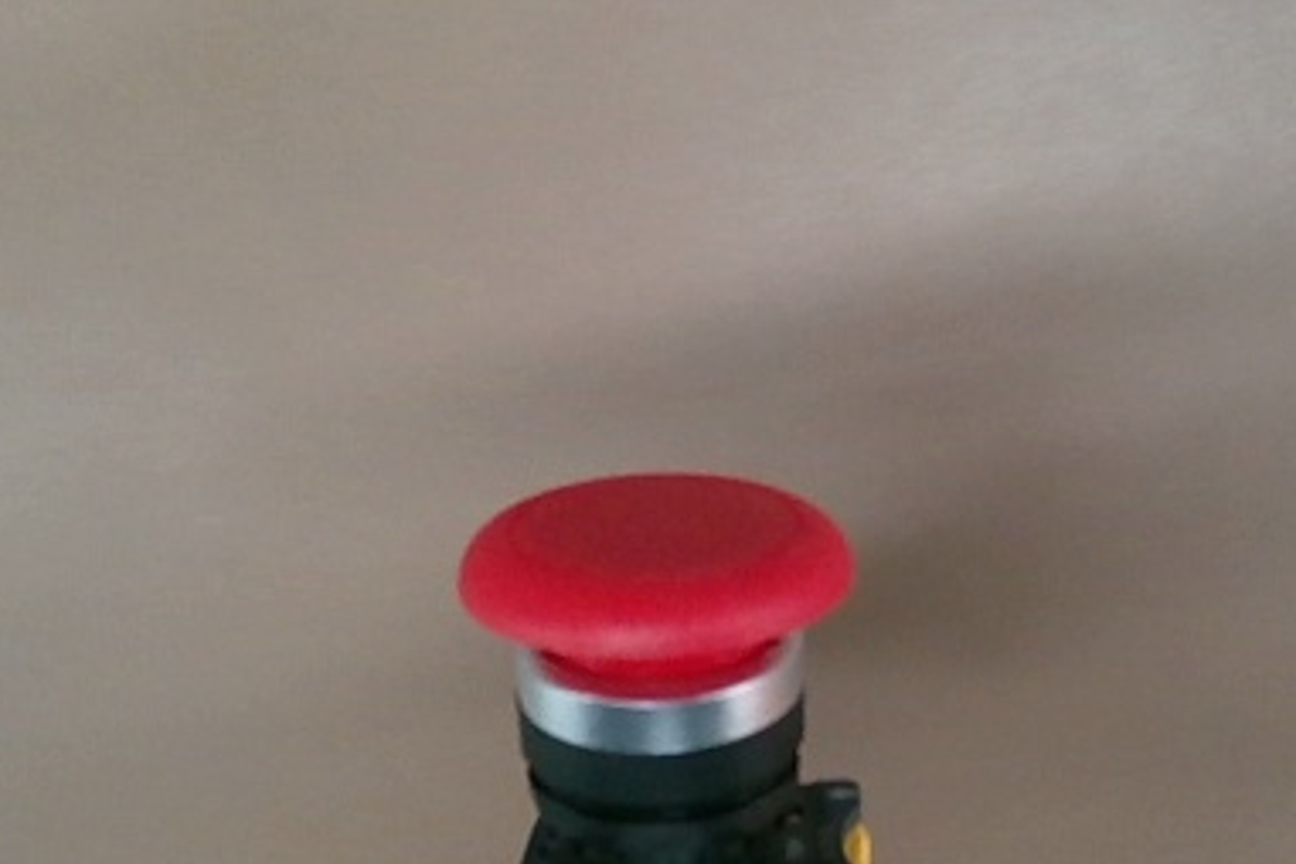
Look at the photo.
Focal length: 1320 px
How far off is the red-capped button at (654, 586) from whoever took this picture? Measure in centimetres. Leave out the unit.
12.4
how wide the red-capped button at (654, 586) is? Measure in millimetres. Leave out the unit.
39
